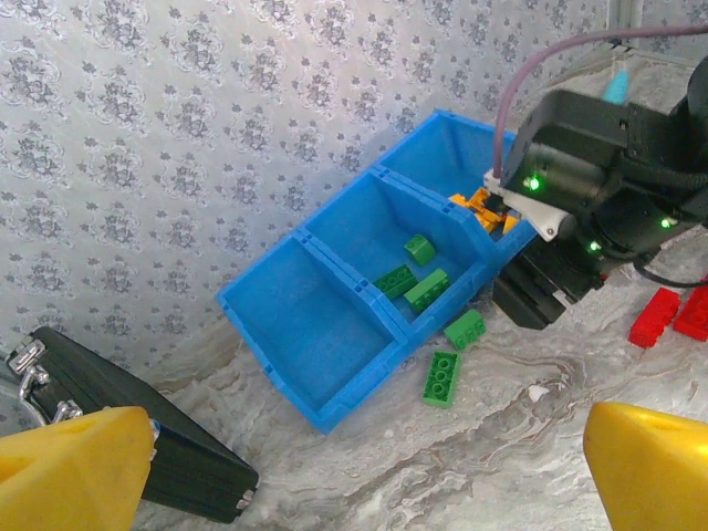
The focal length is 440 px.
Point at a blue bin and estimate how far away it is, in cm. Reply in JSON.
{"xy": [328, 337], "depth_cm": 64.0}
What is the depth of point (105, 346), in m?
0.69
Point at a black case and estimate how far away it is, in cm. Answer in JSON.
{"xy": [200, 478], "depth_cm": 44.9}
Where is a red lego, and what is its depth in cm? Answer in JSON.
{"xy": [649, 325], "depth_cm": 46.0}
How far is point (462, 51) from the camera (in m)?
0.72
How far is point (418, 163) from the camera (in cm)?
70.8
